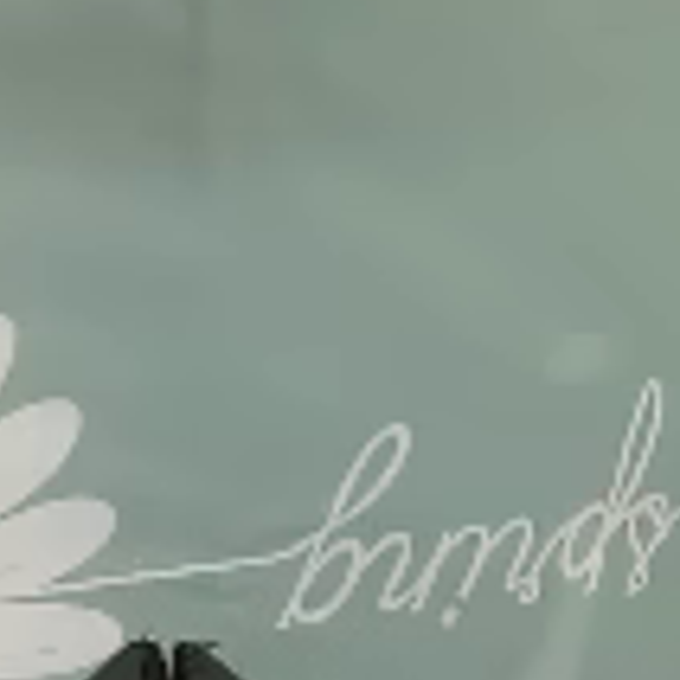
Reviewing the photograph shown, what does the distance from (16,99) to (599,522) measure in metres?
0.15

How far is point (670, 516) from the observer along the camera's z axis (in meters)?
0.34

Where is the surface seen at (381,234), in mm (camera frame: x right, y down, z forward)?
(8, -20, 301)

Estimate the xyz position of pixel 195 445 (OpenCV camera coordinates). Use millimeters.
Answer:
(-26, 19, 283)

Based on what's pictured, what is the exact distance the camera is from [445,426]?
1.021 ft

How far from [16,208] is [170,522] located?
64 mm

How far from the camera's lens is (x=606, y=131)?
32.8 cm

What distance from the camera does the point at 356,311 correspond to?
299 millimetres

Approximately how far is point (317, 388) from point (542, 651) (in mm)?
79

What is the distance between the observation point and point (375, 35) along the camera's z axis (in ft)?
0.98

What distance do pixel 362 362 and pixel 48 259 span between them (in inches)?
2.64

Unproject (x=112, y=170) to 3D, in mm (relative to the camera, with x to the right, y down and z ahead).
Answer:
(-40, -30, 272)

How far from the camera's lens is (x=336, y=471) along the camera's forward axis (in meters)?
0.30

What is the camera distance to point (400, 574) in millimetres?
307

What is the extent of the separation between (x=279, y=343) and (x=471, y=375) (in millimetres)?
44

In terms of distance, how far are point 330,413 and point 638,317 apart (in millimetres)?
77

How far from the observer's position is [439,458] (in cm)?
31.1

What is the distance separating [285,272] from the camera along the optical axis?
29.1cm
